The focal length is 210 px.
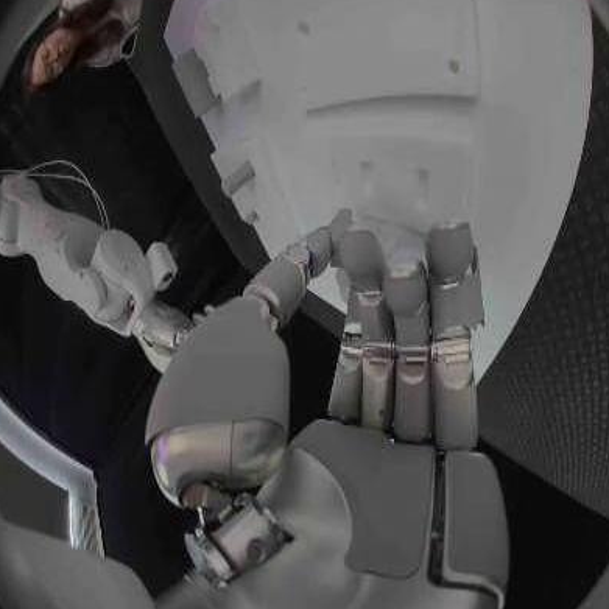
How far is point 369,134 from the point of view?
0.106 meters

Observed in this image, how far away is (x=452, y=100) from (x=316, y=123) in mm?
93

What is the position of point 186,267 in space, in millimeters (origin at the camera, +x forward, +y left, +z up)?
(1213, 733, 182)

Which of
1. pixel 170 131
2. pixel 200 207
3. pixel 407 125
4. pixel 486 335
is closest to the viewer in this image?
pixel 407 125

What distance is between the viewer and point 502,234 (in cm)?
8.5

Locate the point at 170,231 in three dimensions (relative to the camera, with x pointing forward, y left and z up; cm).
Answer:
(107.8, 77.4, 33.1)

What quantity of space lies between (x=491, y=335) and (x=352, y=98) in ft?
0.581

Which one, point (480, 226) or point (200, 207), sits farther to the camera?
point (200, 207)

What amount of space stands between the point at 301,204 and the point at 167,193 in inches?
45.96

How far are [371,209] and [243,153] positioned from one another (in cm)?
15.1

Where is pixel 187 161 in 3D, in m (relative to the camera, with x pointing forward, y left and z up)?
(0.427, 0.282, 0.269)

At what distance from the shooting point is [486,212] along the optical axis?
0.282ft

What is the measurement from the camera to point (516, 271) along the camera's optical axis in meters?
0.089

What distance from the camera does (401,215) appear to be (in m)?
0.126

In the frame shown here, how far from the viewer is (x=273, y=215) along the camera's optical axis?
0.853 ft

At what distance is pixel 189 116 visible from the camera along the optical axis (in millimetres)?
272

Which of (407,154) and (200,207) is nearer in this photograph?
(407,154)

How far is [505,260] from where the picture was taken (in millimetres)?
92

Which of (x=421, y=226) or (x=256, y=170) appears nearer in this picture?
(x=421, y=226)

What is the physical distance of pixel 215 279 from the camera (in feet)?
4.541

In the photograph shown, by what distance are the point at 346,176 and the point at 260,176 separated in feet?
0.373

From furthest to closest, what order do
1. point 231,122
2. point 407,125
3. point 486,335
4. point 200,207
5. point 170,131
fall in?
point 200,207 → point 170,131 → point 231,122 → point 486,335 → point 407,125

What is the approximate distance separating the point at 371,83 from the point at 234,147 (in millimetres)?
180
